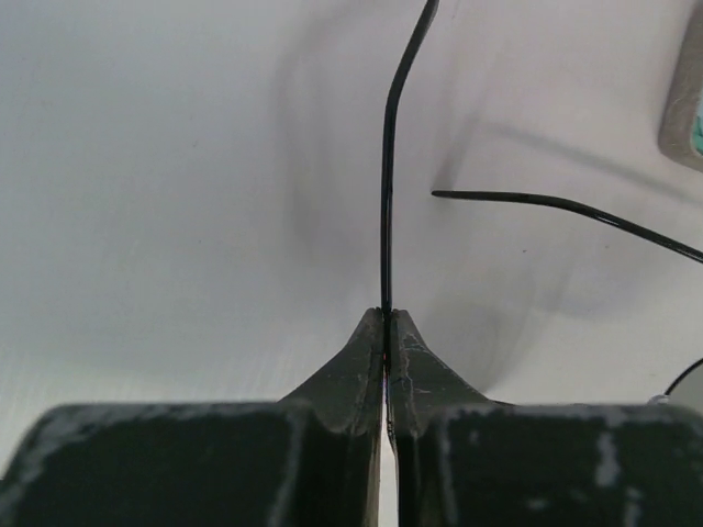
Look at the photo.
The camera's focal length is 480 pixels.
Can you tell if the spot at (276, 227) is more than 12 cm away from the camera? Yes or no?
Yes
Estimate the distance from the camera to the spot at (634, 286). I need it in cm.
18.7 cm
The spot at (623, 264) closer than 30 cm to the lens? Yes or no?
Yes
Next: the spot at (230, 457) or the spot at (196, 60), which is closer to the camera?
The spot at (230, 457)
